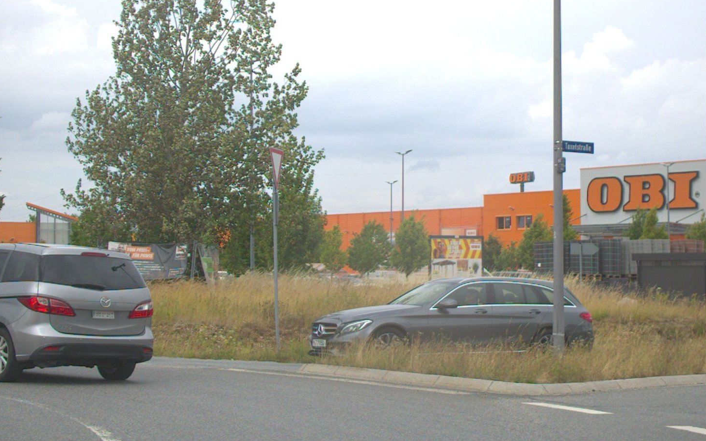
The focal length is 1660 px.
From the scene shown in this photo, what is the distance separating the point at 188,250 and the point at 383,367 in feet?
76.5

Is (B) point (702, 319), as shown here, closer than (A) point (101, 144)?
Yes

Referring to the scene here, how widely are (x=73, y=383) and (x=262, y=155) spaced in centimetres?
2696

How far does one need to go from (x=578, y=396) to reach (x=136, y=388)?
202 inches

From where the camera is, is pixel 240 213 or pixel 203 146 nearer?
pixel 203 146

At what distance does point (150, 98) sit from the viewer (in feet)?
146

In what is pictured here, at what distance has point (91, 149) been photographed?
45.9 meters

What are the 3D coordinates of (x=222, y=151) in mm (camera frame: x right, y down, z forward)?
(-3469, -1824, 44426)

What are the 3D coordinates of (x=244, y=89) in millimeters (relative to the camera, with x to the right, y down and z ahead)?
(-2984, -3593, 45882)

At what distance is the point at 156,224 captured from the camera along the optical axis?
45.2 meters

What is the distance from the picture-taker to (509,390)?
62.6 ft

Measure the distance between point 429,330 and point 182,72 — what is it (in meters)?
22.2

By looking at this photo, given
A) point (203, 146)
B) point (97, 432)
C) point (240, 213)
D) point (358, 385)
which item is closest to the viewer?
point (97, 432)

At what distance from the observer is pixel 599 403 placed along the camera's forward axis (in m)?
18.6

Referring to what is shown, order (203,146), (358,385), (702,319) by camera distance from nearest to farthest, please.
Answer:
(358,385) < (702,319) < (203,146)

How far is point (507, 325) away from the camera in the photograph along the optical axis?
26.0m

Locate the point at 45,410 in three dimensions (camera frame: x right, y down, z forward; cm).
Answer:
(-294, 180, 1585)

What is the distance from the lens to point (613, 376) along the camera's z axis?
2066cm

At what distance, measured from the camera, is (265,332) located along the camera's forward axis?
3207 centimetres

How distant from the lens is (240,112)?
46138mm

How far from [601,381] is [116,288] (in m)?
6.04

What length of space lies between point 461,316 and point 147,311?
790cm

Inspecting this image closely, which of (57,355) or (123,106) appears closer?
(57,355)
